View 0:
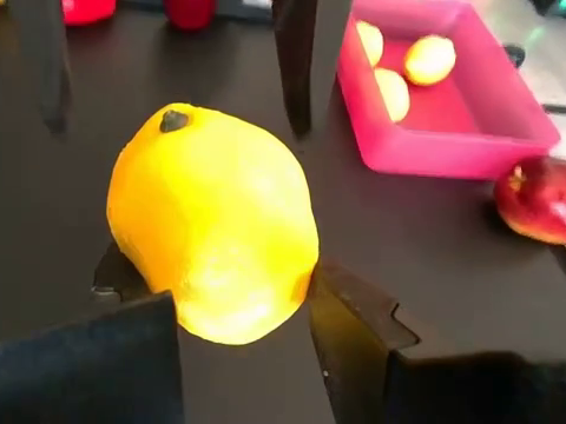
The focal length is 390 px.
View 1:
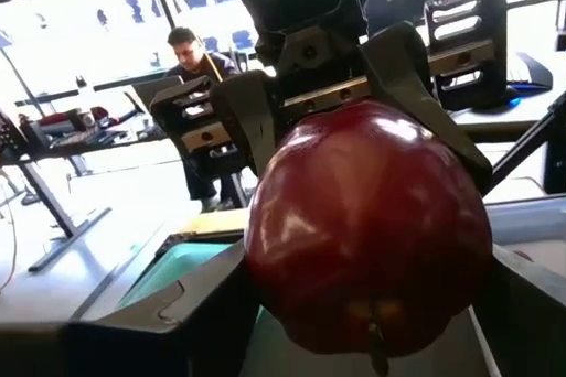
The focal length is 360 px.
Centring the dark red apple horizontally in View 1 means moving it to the left.
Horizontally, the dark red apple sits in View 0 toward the right.
